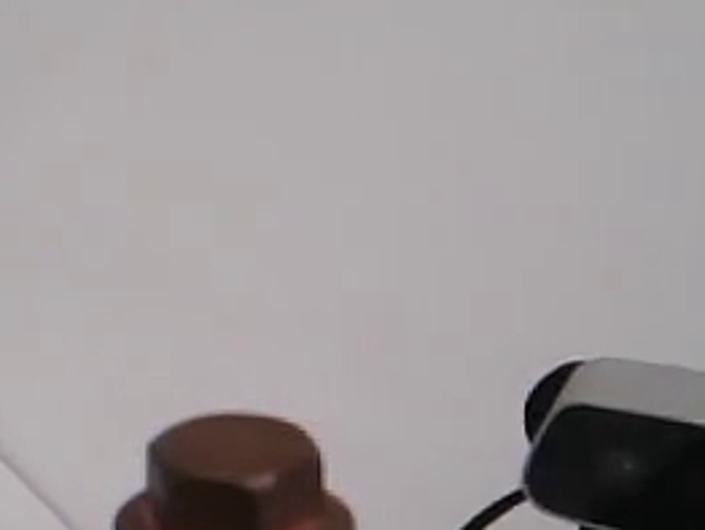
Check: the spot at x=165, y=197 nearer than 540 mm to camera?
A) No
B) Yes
A

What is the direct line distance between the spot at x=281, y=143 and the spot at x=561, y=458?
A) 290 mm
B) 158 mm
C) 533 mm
C

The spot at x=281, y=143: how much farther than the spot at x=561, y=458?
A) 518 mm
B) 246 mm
A

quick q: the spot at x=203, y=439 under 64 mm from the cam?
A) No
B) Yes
A

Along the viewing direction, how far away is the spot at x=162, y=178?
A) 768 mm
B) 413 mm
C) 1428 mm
A

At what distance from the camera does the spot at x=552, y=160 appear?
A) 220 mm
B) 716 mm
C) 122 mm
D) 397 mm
B

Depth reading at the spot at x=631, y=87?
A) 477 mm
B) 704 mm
B

